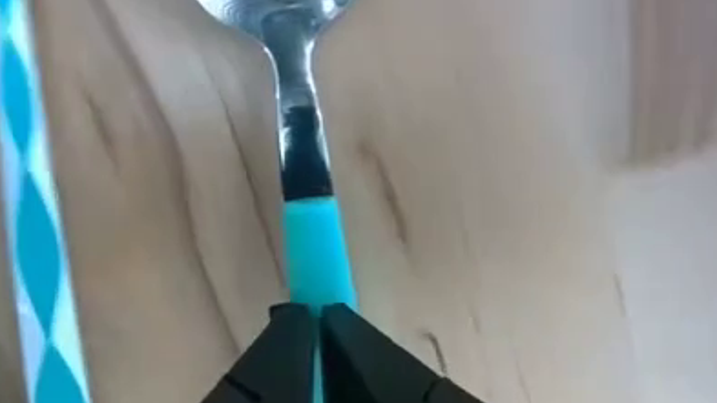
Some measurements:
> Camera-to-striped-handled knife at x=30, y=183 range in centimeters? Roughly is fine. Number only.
11
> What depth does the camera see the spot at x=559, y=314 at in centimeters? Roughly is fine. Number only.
13
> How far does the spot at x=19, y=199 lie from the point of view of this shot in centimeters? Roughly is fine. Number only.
11
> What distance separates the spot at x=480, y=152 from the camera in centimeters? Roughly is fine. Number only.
12
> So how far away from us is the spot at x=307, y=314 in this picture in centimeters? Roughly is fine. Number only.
10
